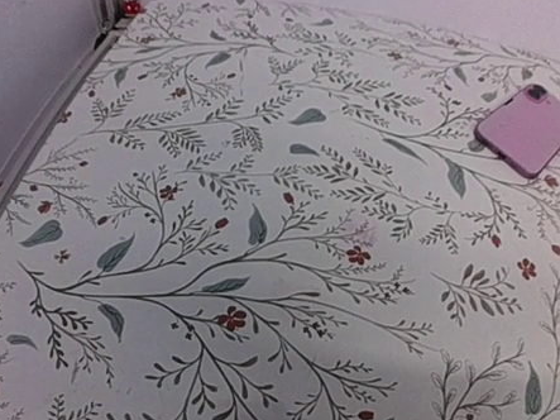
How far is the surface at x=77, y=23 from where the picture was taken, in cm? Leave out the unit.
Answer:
45.2
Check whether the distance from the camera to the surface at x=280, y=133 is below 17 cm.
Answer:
nope
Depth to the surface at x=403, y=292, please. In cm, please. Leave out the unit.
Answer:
26.1
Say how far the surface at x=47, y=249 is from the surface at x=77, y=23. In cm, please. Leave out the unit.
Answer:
32.4
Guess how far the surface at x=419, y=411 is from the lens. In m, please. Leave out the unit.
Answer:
0.216
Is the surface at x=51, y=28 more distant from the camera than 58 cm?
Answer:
nope
